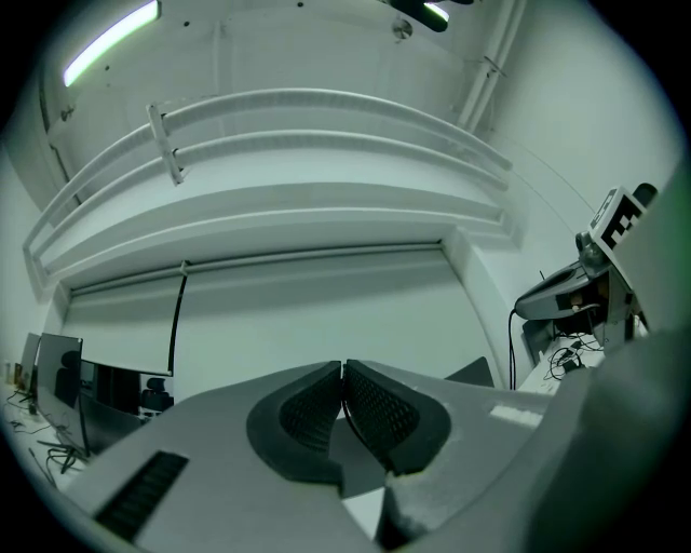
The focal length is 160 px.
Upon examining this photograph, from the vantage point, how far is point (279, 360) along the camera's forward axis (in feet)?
2.02

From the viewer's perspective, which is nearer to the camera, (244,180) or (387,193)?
(244,180)

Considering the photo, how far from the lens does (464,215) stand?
1.21 metres

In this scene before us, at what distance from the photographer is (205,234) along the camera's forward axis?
2.142 feet

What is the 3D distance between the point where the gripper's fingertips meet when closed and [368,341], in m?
0.66

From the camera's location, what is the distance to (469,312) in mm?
885

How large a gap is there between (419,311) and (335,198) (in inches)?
31.75

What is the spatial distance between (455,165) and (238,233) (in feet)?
4.45

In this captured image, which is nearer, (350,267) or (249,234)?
(249,234)

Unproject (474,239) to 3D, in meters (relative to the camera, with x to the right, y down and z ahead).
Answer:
(0.965, -0.288, 1.009)

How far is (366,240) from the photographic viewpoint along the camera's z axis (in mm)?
980

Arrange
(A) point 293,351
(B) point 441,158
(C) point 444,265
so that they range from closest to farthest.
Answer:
(A) point 293,351 → (B) point 441,158 → (C) point 444,265

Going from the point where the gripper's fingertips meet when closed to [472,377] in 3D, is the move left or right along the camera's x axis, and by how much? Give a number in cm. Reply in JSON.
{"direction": "right", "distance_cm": 43.8}

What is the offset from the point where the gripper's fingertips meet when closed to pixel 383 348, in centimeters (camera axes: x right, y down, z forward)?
(17.4, 27.1, 59.8)

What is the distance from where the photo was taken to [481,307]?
2.866 feet

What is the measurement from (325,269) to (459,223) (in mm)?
1048

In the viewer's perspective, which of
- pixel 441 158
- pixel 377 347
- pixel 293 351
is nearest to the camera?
pixel 293 351

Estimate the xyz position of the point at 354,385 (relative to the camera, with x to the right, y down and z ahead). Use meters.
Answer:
(0.007, 0.069, 0.095)

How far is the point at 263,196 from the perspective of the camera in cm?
78.1

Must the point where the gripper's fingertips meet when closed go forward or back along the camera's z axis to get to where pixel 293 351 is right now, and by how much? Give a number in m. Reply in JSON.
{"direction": "forward", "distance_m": 0.534}

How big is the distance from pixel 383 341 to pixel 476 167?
135.4cm

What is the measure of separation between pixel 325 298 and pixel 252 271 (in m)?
0.43

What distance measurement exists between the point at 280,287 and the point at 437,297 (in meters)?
0.90

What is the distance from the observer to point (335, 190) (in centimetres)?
86.9

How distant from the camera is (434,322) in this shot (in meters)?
0.81

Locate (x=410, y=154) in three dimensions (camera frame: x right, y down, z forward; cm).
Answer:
(37.1, -68.8, 74.9)

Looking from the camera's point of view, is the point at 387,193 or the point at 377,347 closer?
the point at 377,347
